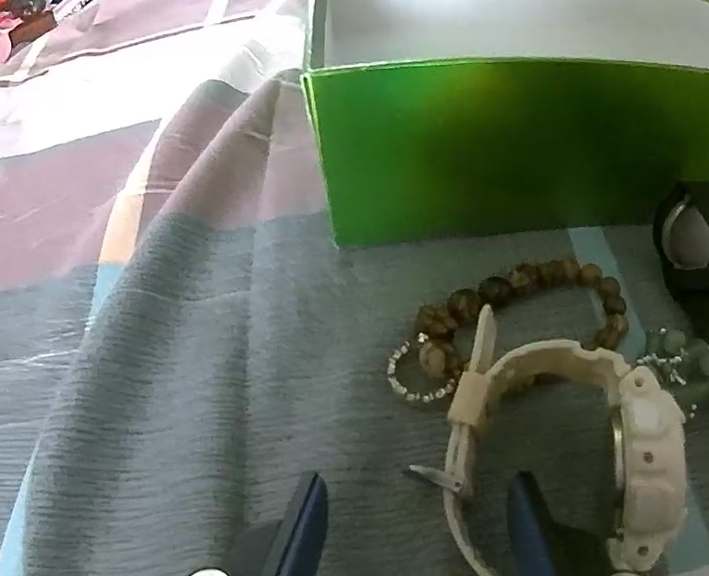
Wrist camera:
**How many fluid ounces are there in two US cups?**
16 fluid ounces

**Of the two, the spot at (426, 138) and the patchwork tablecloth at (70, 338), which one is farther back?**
The patchwork tablecloth at (70, 338).

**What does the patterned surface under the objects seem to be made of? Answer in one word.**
Fabric

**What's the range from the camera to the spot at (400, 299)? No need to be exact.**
7 inches.

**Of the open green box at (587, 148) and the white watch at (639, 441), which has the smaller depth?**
The white watch.

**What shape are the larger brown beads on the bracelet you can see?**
Roughly round

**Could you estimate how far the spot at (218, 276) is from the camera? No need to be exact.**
8 inches.

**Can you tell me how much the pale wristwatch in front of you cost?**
No, I can't tell its price from what I can see.

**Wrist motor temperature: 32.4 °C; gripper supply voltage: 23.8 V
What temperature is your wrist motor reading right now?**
My wrist motor is reading 32.4 °C.

